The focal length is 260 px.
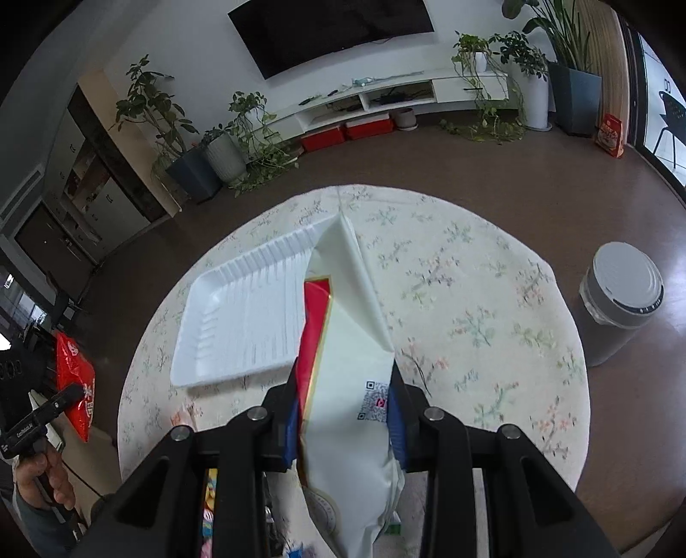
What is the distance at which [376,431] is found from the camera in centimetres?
8.7

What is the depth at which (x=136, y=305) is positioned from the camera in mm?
1537

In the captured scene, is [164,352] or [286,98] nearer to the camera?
[164,352]

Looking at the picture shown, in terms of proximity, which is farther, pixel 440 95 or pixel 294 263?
pixel 440 95

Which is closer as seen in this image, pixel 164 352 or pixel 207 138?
pixel 164 352

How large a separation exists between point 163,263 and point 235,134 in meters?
1.134

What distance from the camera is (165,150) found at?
1692 millimetres

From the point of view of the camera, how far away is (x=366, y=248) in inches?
12.24

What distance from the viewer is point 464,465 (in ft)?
0.171

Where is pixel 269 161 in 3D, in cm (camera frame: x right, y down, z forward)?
(-55.5, -101.9, 170.7)

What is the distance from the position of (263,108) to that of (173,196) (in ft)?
4.666

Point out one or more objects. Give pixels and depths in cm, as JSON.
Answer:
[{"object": "white tray", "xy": [244, 317], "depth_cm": 31.5}, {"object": "white bag", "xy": [355, 343], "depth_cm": 10.5}]

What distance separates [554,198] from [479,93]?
90.2 centimetres

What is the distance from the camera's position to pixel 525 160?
1.024 m

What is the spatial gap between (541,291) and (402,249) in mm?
160

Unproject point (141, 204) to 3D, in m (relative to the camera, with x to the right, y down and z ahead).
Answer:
(-2.254, -1.050, 2.155)

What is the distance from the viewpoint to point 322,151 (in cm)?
173.3

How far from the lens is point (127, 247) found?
2.553m
